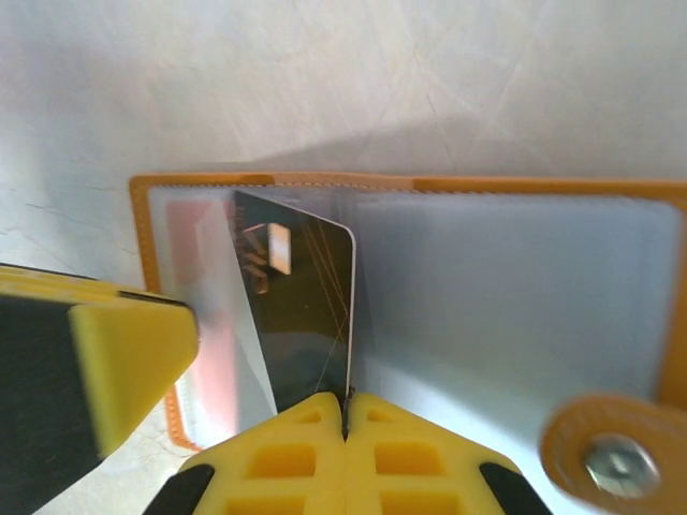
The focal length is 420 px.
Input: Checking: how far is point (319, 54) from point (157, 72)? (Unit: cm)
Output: Approximately 5.7 centimetres.
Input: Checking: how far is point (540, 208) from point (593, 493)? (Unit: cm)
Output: Approximately 6.1 centimetres.
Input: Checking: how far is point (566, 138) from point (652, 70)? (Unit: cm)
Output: Approximately 1.7 centimetres.
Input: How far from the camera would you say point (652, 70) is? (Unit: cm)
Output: Approximately 7.5 centimetres.
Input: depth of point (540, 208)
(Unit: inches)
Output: Approximately 3.5 inches.
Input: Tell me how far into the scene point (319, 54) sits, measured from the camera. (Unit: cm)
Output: Approximately 10.2 centimetres.
